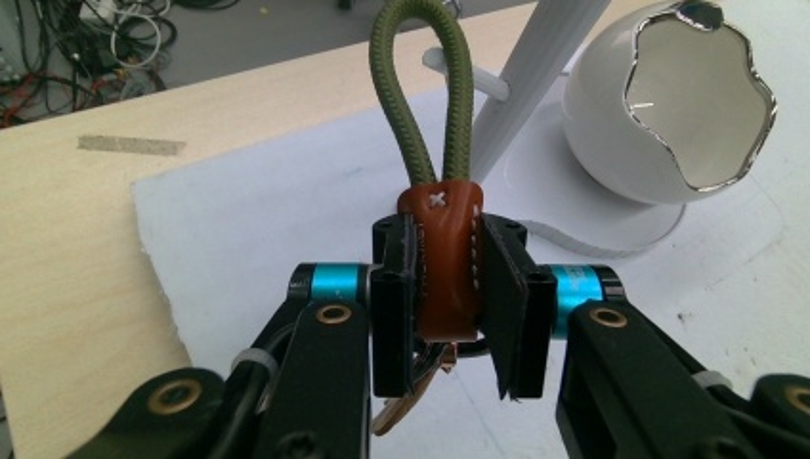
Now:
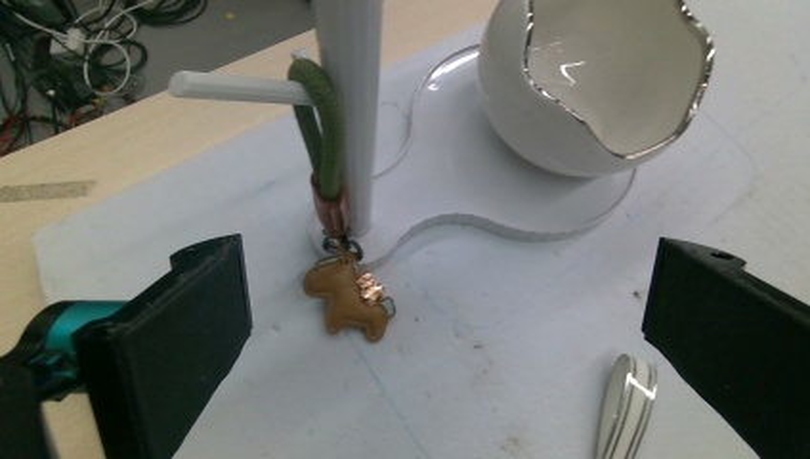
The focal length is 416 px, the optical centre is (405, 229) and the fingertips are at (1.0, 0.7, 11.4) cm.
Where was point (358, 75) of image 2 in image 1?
[531, 87]
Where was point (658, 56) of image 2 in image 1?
[721, 107]
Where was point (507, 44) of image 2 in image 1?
[602, 75]
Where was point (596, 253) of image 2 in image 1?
[647, 275]
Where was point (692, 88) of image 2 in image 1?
[753, 139]
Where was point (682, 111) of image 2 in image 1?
[742, 158]
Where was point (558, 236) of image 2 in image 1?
[616, 254]
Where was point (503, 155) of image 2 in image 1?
[570, 174]
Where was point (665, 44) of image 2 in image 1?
[730, 98]
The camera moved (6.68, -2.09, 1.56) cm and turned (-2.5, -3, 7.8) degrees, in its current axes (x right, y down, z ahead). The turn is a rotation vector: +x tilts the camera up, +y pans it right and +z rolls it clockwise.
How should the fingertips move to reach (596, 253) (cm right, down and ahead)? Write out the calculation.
Match in image 1: (647, 275)
Lens distortion: small
Corrected for the turn = (647, 275) rotated by (2.5, 3, -7.8) degrees = (679, 222)
Parallax in x = 679 - 596 = 83 px
Pixels from centre = 679 - 405 = 274 px
Depth = (focal length × move right - pixels from centre × move ahead) / parallax = (416 × 6.68 - 274 × 1.56) / 83 = (2778.88 - 427.44) / 83 = 2351.44 / 83 = 28.3 cm
Right of the camera = (x - centre x) × depth / focal length = (596 - 405) × 28.3 / 416 = 13.0 cm
Down from the camera = (y - centre y) × depth / focal length = (253 - 229) × 28.3 / 416 = 1.6 cm
Offset = (right, down, depth) - fingertips = (13.0, 1.6, 28.3) - (1.0, 0.7, 11.4) = (12.0, 0.9, 16.9) cm
Is that point where the fingertips would close? no
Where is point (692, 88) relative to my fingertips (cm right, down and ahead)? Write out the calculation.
Match in image 1: (753, 139)
Lens distortion: small
Corrected for the turn = (753, 139) rotated by (2.5, 3, -7.8) degrees = (779, 64)
Parallax in x = 779 - 692 = 87 px
Pixels from centre = 779 - 405 = 374 px
Depth = (focal length × move right - pixels from centre × move ahead) / parallax = (416 × 6.68 - 374 × 1.56) / 87 = (2778.88 - 583.44) / 87 = 2195.44 / 87 = 25.2 cm
Right of the camera ≈ 17.6 cm
Down from the camera ≈ -8.7 cm
Offset = (right, down, depth) - fingertips = (17.6, -8.7, 25.2) - (1.0, 0.7, 11.4) = (16.6, -9.4, 13.8) cm
Is that point where the fingertips would close? no
